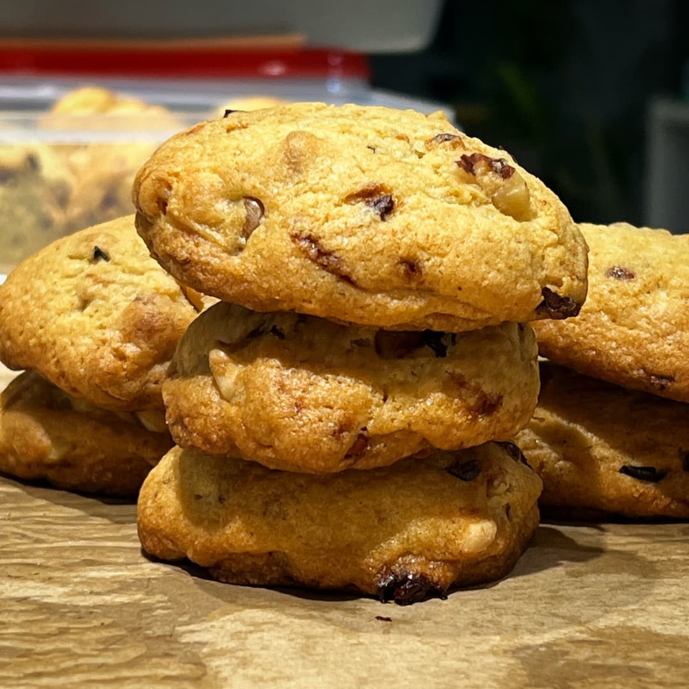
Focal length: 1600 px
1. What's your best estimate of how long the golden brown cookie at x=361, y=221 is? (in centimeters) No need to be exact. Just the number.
7
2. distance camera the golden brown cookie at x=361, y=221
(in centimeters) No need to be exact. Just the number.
25
